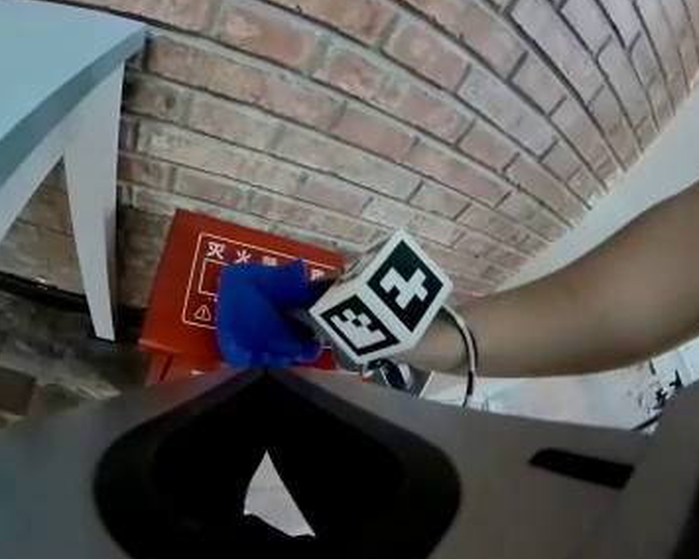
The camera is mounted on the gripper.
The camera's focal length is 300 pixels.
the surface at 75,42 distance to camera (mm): 116
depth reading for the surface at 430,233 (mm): 589
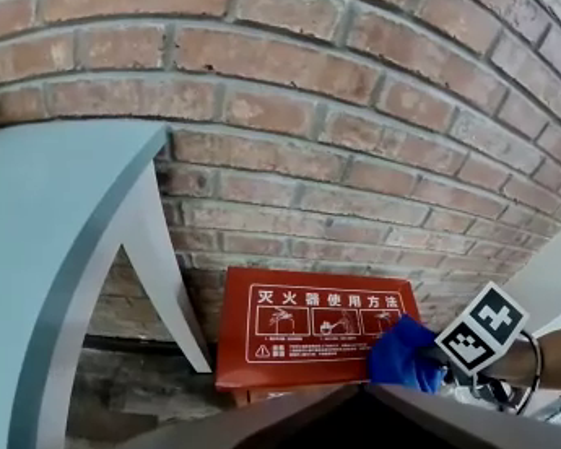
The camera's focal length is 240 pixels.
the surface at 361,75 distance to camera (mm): 269
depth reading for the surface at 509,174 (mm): 328
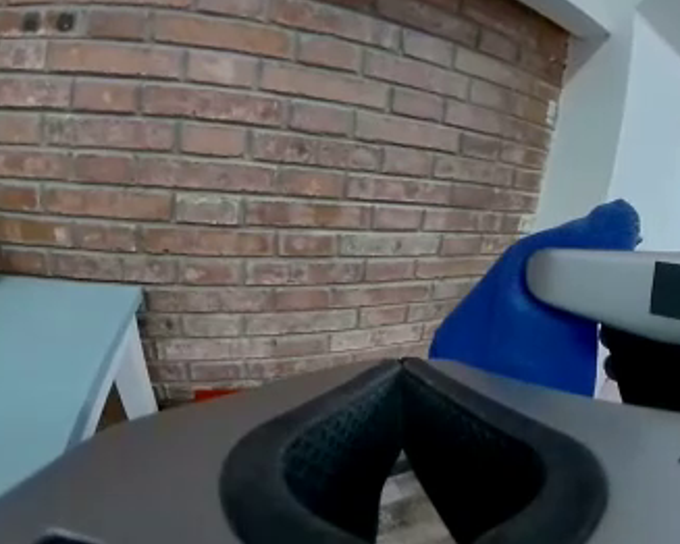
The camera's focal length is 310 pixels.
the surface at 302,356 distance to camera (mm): 728
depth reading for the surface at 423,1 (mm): 450
